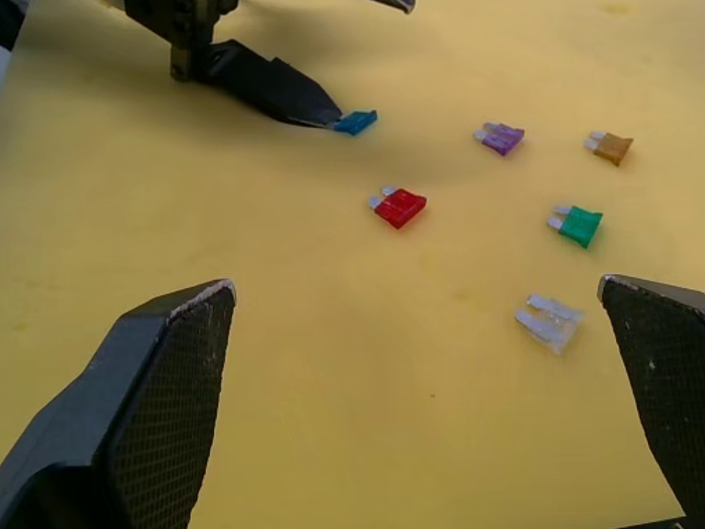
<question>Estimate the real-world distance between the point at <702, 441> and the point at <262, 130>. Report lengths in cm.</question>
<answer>Just about 19.5cm.</answer>
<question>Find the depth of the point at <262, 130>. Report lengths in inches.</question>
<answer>About 9.0in from the camera.</answer>
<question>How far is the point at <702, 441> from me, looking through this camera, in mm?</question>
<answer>Looks like 73mm.</answer>
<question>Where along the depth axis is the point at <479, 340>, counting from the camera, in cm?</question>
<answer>17.4cm.</answer>
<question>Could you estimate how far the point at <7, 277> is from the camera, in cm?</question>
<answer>I'd estimate 17.5cm.</answer>
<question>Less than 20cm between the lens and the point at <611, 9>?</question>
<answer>No</answer>
